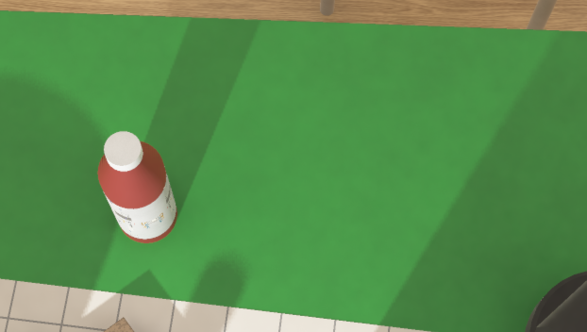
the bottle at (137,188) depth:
95 cm
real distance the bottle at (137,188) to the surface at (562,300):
40 cm
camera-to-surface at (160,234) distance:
106 cm
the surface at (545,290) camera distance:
106 cm
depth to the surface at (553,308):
102 cm
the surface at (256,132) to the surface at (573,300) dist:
35 cm
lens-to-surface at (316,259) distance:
107 cm
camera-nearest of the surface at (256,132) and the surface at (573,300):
the surface at (573,300)
